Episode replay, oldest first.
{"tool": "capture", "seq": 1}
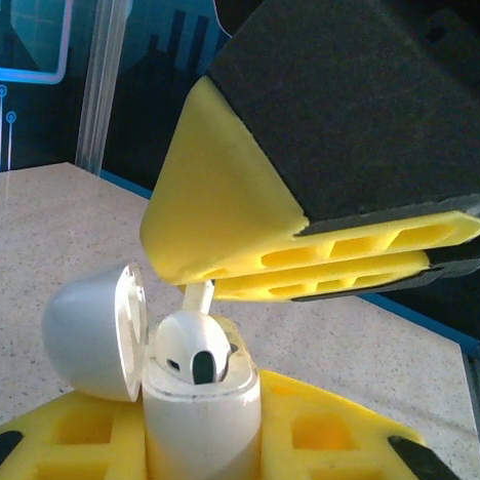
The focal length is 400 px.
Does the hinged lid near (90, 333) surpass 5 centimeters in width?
No.
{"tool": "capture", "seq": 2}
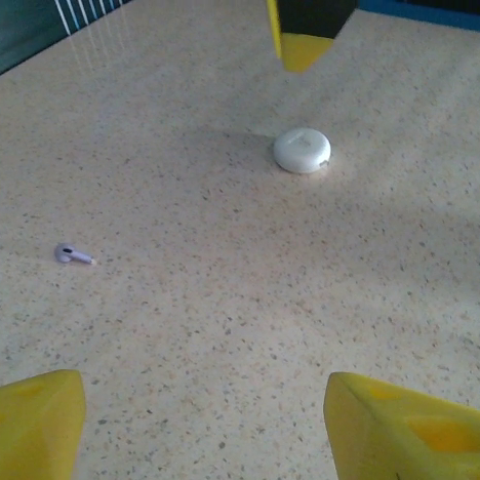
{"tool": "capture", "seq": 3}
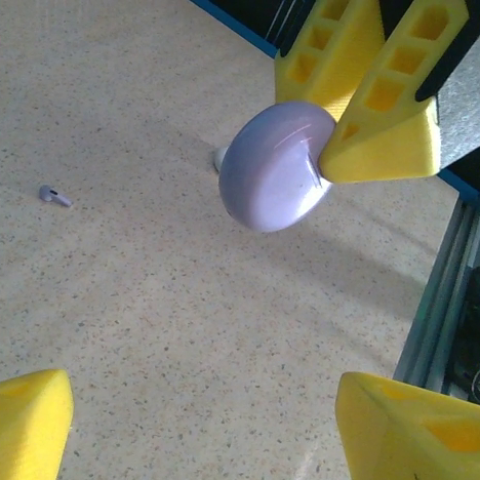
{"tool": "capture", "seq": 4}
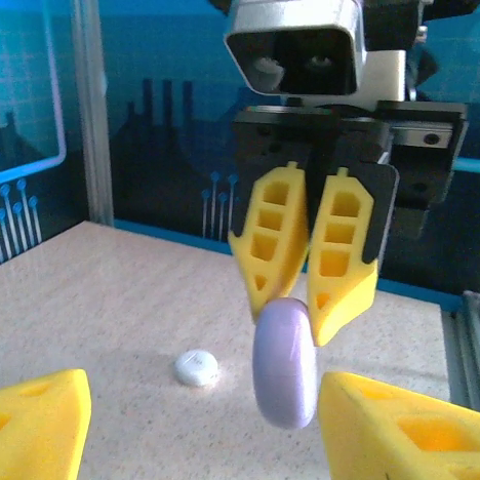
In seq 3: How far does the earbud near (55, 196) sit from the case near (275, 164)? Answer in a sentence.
That's roughly 30.5 centimeters.
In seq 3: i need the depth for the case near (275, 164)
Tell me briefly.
Around 12.7 centimeters.
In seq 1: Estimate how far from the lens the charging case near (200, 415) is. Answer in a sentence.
It's roughly 5.8 centimeters from the lens.
